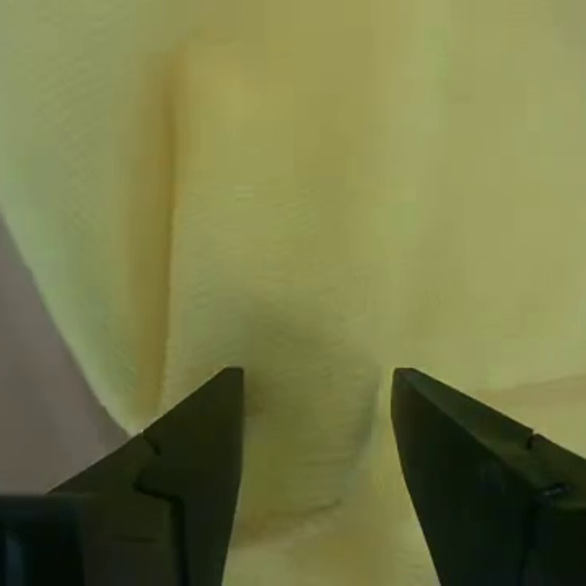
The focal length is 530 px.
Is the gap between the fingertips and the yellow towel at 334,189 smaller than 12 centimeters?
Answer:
Yes.
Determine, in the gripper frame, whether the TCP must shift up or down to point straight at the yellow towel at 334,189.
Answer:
Up.
